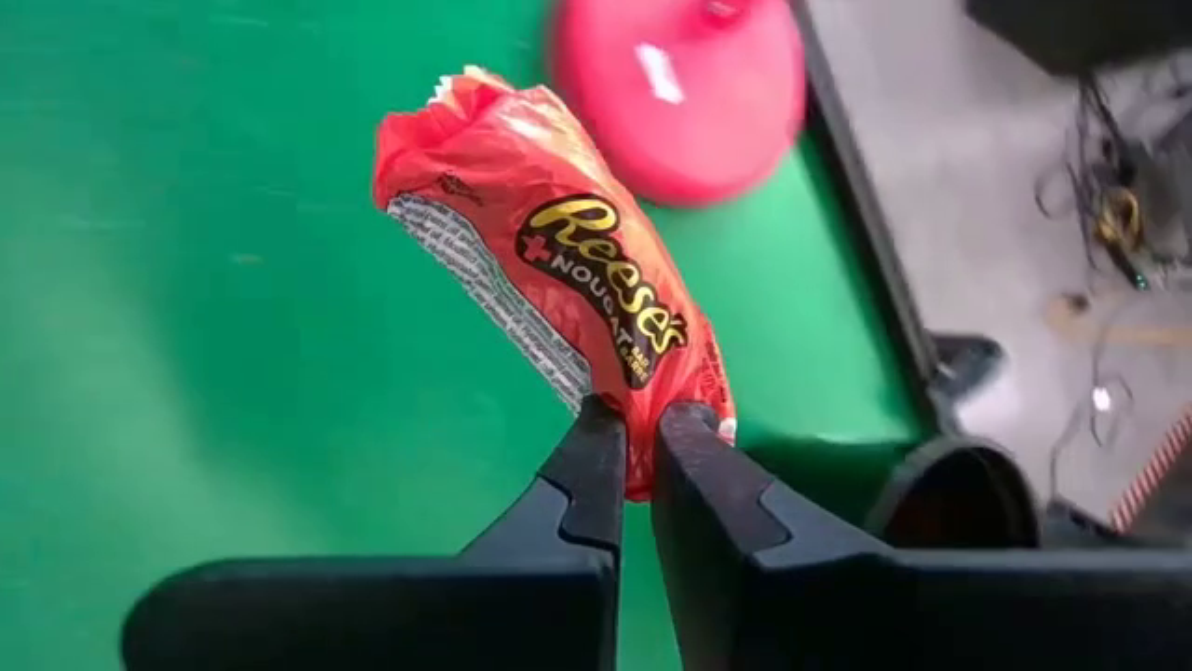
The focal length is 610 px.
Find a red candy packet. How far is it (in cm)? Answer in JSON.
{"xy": [494, 185], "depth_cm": 9.7}
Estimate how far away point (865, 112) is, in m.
1.668
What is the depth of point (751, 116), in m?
0.317
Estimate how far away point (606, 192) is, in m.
0.101
